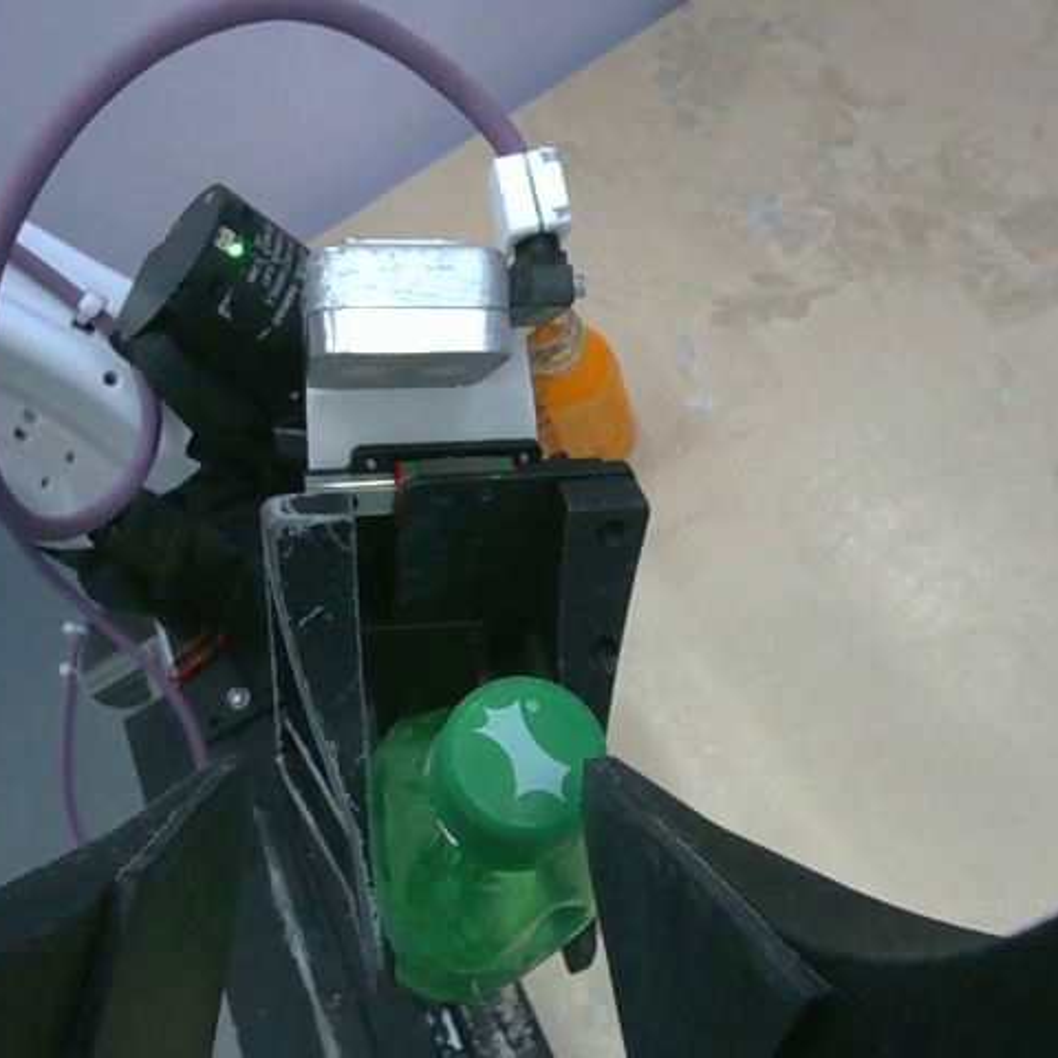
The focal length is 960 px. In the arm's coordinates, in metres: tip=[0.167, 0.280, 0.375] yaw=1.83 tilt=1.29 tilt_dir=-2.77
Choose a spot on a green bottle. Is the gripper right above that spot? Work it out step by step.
Green bottle: pixel (472, 792)
Where the gripper would land: (454, 808)
Offset right in the image ≈ 0.004 m
Offset up in the image ≈ 0.002 m
Image right, in the arm's axes = (cos(yaw), sin(yaw)) = (cos(1.83), sin(1.83)) = (-0.256, 0.967)
Image up, in the arm's axes = (-sin(yaw), cos(yaw)) = (-0.967, -0.256)
Move = offset right · image right + offset up · image up = 0.004 · (-0.256, 0.967) + 0.002 · (-0.967, -0.256) = (-0.003, 0.003) m
Goal = tip + move = (0.167, 0.280) + (-0.003, 0.003) = (0.164, 0.283) m
Length of the move = √((-0.003)² + 0.003²) = 0.004 m
Lined up (within 0.02 m)? 0.004 < 0.02, so yes
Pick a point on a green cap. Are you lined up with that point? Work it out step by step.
Green cap: pixel (519, 739)
Where the gripper would land: (454, 808)
Offset right in the image ≈ 0.011 m
Offset up in the image ≈ 0.011 m
Image right, in the arm's axes = (cos(yaw), sin(yaw)) = (cos(1.83), sin(1.83)) = (-0.256, 0.967)
Image up, in the arm's axes = (-sin(yaw), cos(yaw)) = (-0.967, -0.256)
Move = offset right · image right + offset up · image up = 0.011 · (-0.256, 0.967) + 0.011 · (-0.967, -0.256) = (-0.013, 0.008) m
Goal = tip + move = (0.167, 0.280) + (-0.013, 0.008) = (0.154, 0.288) m
Length of the move = √((-0.013)² + 0.008²) = 0.015 m
Lined up (within 0.02 m)? 0.015 < 0.02, so yes
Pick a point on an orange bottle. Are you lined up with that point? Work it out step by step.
Orange bottle: pixel (585, 406)
Where the gripper would land: (454, 808)
Offset right in the image ≈ -0.007 m, after correcting for the viewing angle (in raw pixels, the point is right of the landing spot)
Offset up in the image ≈ 0.285 m
Image right, in the arm's axes = (cos(yaw), sin(yaw)) = (cos(1.83), sin(1.83)) = (-0.256, 0.967)
Image up, in the arm's axes = (-sin(yaw), cos(yaw)) = (-0.967, -0.256)
Move = offset right · image right + offset up · image up = -0.007 · (-0.256, 0.967) + 0.285 · (-0.967, -0.256) = (-0.274, -0.080) m
Goal = tip + move = (0.167, 0.280) + (-0.274, -0.080) = (-0.107, 0.200) m
Length of the move = √((-0.274)² + (-0.080)²) = 0.285 m
Lined up (within 0.02 m)? 0.285 ≥ 0.02, so no
